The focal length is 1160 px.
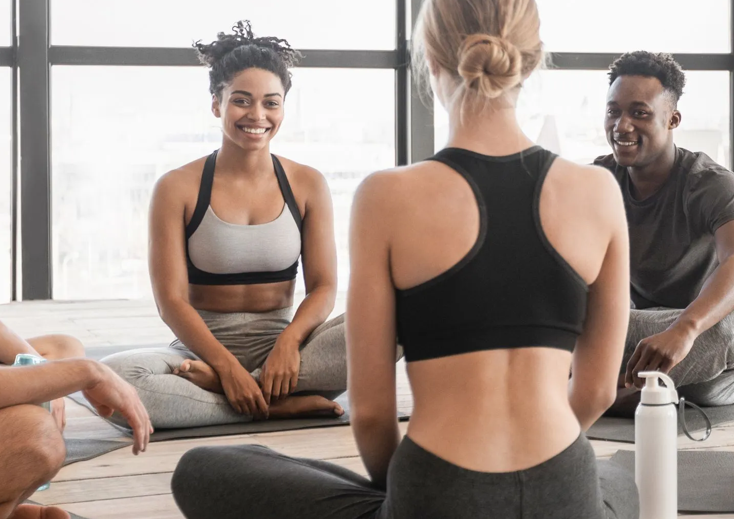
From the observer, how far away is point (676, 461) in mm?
2056

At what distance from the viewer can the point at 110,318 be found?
5.10 metres

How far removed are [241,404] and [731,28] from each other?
4675 mm

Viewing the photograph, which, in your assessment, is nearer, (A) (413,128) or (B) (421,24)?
(B) (421,24)

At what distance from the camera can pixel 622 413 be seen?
2899mm

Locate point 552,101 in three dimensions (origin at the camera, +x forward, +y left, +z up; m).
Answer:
(6.42, -1.03, 0.87)

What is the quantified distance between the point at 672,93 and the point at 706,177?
23 cm

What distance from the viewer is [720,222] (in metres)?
2.83

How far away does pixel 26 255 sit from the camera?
19.1 feet

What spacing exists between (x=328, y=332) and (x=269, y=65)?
0.69 metres

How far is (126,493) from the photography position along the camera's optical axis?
88.3 inches

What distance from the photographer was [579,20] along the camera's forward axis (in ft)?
21.3

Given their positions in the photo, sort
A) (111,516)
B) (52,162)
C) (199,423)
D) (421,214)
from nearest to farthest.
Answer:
(421,214)
(111,516)
(199,423)
(52,162)

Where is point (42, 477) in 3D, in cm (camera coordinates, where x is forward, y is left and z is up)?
(169, 47, -32)

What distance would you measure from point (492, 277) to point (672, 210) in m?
1.67

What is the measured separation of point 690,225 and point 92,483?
157 cm

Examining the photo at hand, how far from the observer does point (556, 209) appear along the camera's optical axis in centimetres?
141

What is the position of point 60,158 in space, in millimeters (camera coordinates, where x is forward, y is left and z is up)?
(5890, 1533, 503)

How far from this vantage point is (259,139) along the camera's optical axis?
293 centimetres

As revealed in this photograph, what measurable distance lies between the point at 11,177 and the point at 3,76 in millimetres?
490

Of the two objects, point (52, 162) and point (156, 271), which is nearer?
point (156, 271)

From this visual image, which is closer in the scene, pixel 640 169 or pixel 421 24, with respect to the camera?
pixel 421 24

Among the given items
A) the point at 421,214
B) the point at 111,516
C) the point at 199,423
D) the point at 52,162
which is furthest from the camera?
the point at 52,162
